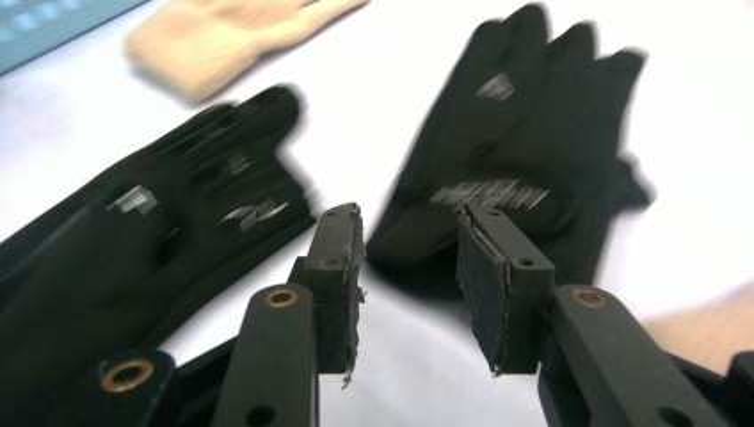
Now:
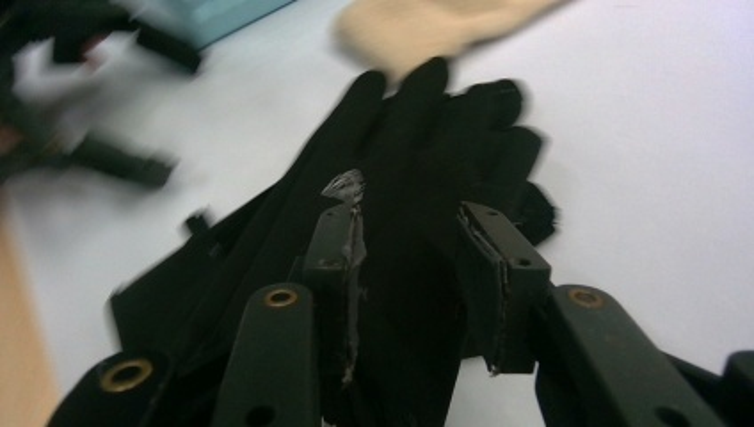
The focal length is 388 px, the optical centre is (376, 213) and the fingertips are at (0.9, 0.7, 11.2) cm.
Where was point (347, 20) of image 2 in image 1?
[136, 41]
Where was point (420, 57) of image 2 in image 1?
[206, 72]
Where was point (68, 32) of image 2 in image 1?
out of view
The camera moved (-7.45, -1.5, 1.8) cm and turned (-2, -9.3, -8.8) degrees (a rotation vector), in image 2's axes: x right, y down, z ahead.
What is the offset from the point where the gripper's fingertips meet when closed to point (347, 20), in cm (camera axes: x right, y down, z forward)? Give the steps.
Match in image 1: (136, 41)
Lens distortion: small
With the camera's turn undone = (136, 41) rotated by (2, 9.3, 8.8) degrees = (240, 10)
Shift in x = 240 - 347 = -107 px
Pixels from centre = 240 - 376 = -136 px
Depth = (focal length × move right - pixels from centre × move ahead) / shift = (388 × (-7.45) - (-136) × 1.8) / (-107) = (-2890.6 - (-244.8)) / (-107) = -2645.8 / (-107) = 24.7 cm
Right of the camera = (x - centre x) × depth / focal length = (347 - 376) × 24.7 / 388 = -1.8 cm
Down from the camera = (y - centre y) × depth / focal length = (20 - 213) × 24.7 / 388 = -12.3 cm
From the fingertips = (right, down, depth) - fingertips = (-1.8, -12.3, 24.7) - (0.9, 0.7, 11.2) = (-2.7, -13.0, 13.5) cm
Would closing now pinch that exact spot? no
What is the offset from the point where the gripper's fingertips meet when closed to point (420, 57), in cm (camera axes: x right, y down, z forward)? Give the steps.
Match in image 1: (206, 72)
Lens distortion: small
With the camera's turn undone = (206, 72) rotated by (2, 9.3, 8.8) degrees = (298, 45)
Shift in x = 298 - 420 = -122 px
Pixels from centre = 298 - 376 = -78 px
Depth = (focal length × move right - pixels from centre × move ahead) / shift = (388 × (-7.45) - (-78) × 1.8) / (-122) = (-2890.6 - (-140.4)) / (-122) = -2750.2 / (-122) = 22.5 cm
Right of the camera = (x - centre x) × depth / focal length = (420 - 376) × 22.5 / 388 = 2.6 cm
Down from the camera = (y - centre y) × depth / focal length = (57 - 213) × 22.5 / 388 = -9.0 cm
From the fingertips = (right, down, depth) - fingertips = (2.6, -9.0, 22.5) - (0.9, 0.7, 11.2) = (1.7, -9.7, 11.3) cm
Would closing now pinch that exact spot? no
